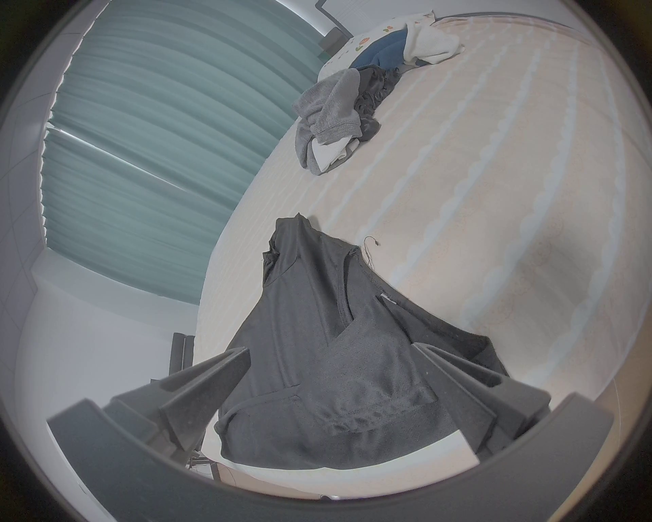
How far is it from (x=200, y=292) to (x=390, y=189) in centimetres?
268.3

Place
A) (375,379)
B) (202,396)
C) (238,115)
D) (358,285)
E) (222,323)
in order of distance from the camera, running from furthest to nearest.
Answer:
(238,115)
(222,323)
(358,285)
(375,379)
(202,396)

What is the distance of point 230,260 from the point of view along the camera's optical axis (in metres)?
0.74

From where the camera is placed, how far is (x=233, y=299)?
0.51 meters

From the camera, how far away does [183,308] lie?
202.9cm

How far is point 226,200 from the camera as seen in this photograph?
1.46 metres

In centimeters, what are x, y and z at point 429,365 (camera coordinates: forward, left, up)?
(6.9, -5.0, -5.0)

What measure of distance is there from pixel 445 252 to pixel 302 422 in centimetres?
26.7

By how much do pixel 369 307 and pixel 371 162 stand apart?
23.0 cm

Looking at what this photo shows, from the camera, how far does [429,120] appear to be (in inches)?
7.81

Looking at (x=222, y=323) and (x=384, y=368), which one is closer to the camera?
(x=384, y=368)

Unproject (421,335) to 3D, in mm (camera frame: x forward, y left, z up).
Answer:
(135, -84, -65)

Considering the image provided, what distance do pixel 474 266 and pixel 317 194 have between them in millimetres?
307

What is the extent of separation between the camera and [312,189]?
376mm

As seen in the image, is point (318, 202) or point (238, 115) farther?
point (238, 115)

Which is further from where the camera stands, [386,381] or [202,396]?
[386,381]

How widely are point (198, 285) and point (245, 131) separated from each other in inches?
76.34

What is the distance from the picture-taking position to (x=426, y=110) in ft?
0.69

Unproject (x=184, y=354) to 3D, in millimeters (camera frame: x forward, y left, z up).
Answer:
(1639, 1728, -1156)

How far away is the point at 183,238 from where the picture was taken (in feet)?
5.05

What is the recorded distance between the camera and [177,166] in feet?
3.54

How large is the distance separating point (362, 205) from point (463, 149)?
0.15 meters

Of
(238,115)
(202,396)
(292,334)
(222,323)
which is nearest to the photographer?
(202,396)
